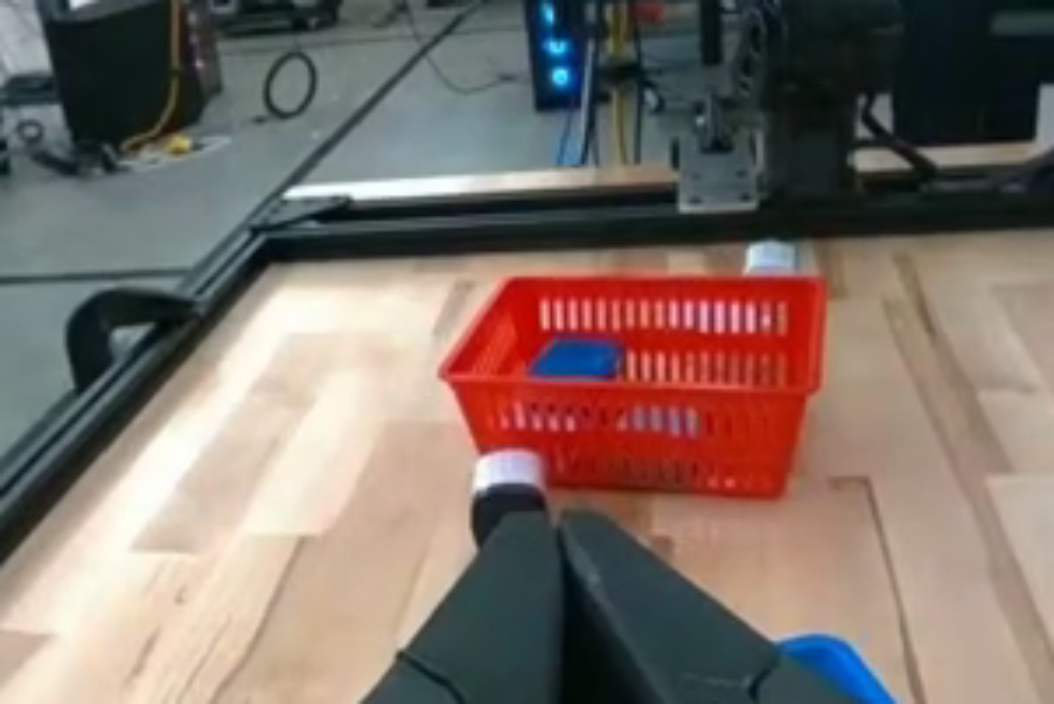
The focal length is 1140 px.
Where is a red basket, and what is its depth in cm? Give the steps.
Pixel: (688, 429)
Endpoints: (453, 387), (817, 387)
Size in the image = 817 - 453 = 364 px
Real size ≈ 14.3 cm
Depth = focal length * real size / size in the image = 1140 * 14.3 / 364 = 44.8 cm
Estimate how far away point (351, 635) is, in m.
0.414
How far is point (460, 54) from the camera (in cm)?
497.8
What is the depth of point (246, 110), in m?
4.691
